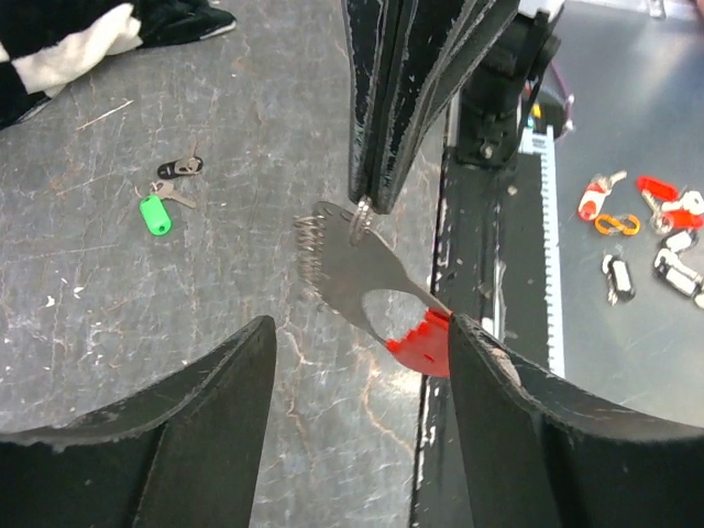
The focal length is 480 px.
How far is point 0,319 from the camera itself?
17.06 inches

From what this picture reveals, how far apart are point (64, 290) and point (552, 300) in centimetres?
46.9

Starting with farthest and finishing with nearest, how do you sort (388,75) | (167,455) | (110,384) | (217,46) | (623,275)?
(217,46) > (623,275) > (110,384) > (388,75) > (167,455)

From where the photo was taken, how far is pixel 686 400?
1.402 ft

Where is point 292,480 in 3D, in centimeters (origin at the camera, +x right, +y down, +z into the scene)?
(-4.8, 17.5, 38.5)

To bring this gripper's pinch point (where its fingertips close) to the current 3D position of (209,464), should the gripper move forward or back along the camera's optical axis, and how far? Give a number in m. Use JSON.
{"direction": "back", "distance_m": 0.063}

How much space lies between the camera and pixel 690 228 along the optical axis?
20.22 inches

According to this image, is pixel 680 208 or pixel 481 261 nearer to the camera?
pixel 481 261

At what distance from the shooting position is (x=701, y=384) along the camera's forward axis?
1.429ft

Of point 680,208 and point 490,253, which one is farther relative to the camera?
point 680,208

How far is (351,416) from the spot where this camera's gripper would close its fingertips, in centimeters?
28.5

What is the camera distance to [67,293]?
447 mm

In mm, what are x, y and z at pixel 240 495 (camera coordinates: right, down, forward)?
(-25, 52, 106)

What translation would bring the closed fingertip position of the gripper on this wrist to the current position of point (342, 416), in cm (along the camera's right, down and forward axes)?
(-1.0, 11.2, 26.1)

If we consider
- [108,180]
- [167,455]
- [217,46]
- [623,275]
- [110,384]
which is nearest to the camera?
[167,455]

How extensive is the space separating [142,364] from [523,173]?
1.450 feet

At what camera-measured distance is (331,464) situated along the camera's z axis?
393 mm

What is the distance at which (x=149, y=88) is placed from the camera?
0.569m

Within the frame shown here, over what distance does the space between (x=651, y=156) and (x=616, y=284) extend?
0.199 meters

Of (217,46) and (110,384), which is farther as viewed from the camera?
(217,46)

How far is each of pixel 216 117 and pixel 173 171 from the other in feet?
0.289

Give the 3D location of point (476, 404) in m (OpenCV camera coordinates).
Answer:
(0.029, 0.032, 0.108)

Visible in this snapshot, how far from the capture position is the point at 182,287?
0.457 m

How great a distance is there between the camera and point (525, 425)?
77 mm

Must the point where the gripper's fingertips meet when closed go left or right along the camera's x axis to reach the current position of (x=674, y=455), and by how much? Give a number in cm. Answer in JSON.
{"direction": "right", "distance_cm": 2.7}

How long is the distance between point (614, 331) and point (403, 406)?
224mm

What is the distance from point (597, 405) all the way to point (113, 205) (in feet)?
1.672
